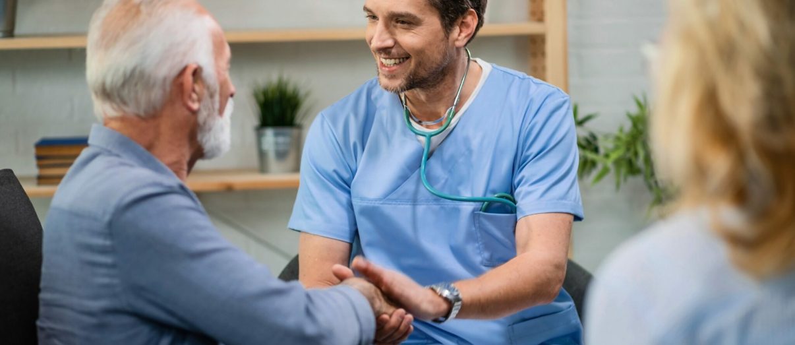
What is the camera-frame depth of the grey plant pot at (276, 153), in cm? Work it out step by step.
Edges: (278, 126), (278, 173)
Real size across the line of sight ≈ 14.4 cm
Size in the image = 173 - 126 = 47 px
Focal length ≈ 950 px
Distance from the camera = focal length × real size / size in the image = 950 × 14.4 / 47 = 291.1 cm
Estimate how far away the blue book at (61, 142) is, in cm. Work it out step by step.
Edges: (36, 142), (88, 140)
Real size across the line of sight ≈ 15.9 cm
Size in the image = √((88 - 36)² + (142 - 140)²) = 52 px
Distance from the camera = focal length × real size / size in the image = 950 × 15.9 / 52 = 290.5 cm
